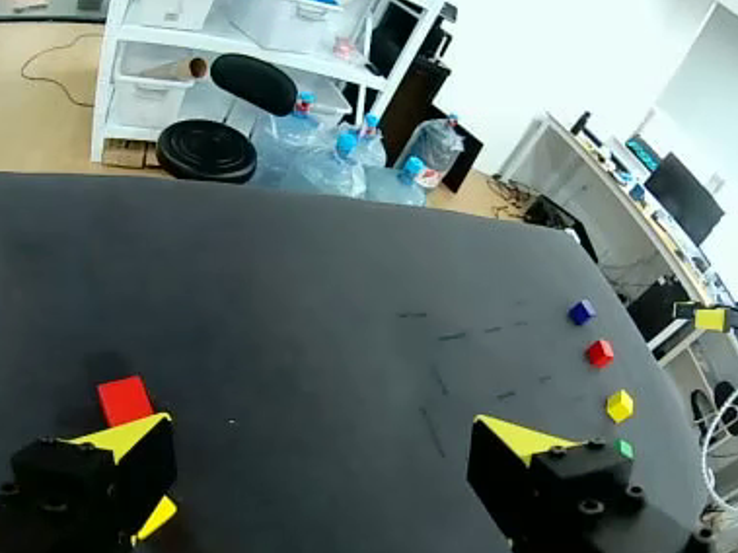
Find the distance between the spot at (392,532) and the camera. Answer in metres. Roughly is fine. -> approx. 0.27 m
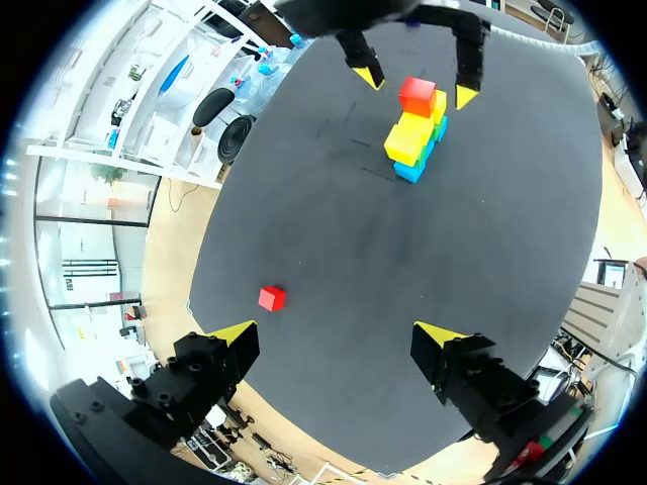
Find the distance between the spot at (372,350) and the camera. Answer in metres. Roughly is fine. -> approx. 0.28 m
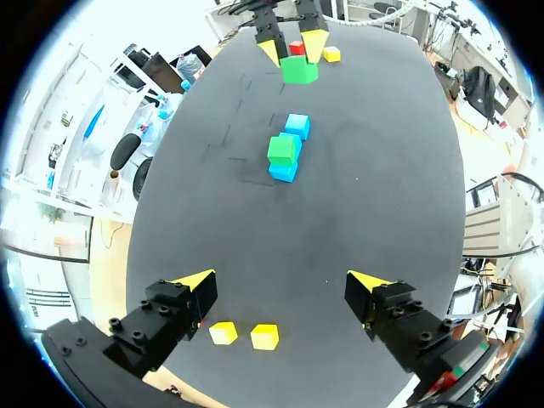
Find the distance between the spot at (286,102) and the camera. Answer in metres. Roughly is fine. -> approx. 0.30 m
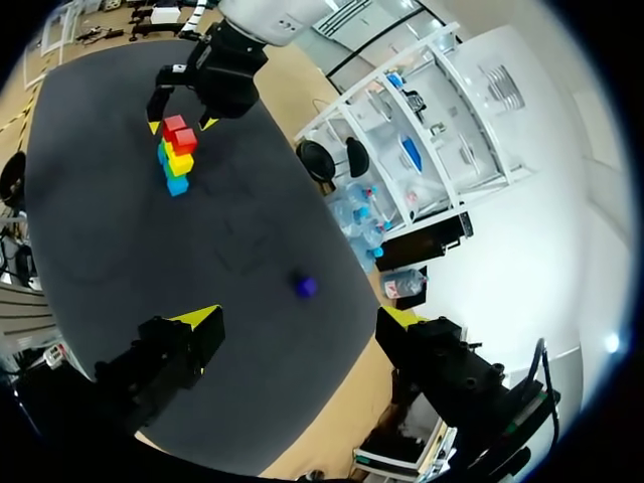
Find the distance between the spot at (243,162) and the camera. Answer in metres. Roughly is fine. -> approx. 0.45 m
